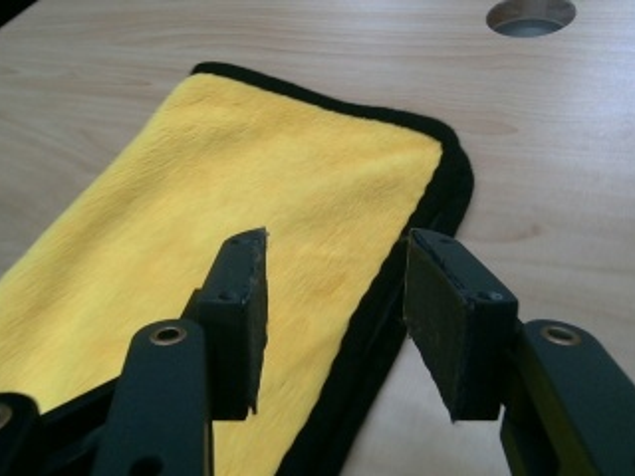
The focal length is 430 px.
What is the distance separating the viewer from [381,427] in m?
0.154

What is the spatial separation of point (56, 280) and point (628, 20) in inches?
13.72

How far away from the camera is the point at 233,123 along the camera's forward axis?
0.905 ft

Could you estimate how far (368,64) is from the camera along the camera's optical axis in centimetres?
28.3

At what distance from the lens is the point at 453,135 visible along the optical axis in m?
0.226

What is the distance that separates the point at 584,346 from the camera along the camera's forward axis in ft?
0.217

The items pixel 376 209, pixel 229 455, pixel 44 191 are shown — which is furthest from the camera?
pixel 44 191

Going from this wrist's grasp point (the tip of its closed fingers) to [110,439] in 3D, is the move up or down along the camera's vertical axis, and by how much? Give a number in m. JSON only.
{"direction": "down", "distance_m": 0.017}

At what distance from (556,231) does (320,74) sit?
0.591ft

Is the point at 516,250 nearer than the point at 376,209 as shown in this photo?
Yes

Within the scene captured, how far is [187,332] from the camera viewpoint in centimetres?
6.9

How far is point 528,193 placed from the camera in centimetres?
19.8

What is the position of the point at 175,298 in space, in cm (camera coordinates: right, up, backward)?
(-6.8, -2.9, -20.3)

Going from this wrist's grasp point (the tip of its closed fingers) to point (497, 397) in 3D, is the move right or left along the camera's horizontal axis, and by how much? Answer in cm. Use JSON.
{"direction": "right", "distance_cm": 2.5}

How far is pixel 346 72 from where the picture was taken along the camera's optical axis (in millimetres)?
284

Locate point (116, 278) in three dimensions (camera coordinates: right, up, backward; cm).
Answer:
(-10.3, -2.1, -21.7)

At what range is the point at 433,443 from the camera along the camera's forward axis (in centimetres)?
14.7

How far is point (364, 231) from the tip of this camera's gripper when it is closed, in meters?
0.095

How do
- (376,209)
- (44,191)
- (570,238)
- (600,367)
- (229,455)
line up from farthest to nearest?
(44,191), (376,209), (570,238), (229,455), (600,367)

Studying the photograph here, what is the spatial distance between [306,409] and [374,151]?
0.449 feet

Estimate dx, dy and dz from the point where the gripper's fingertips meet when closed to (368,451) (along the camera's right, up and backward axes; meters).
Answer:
(0.013, -0.068, -0.037)

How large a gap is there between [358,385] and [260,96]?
0.654 ft

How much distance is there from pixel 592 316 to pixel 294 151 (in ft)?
0.539

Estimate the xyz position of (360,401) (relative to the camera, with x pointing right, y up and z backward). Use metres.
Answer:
(0.016, -0.060, -0.160)

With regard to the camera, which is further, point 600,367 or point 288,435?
point 288,435

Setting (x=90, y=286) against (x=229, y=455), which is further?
(x=90, y=286)

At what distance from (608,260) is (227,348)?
0.162m
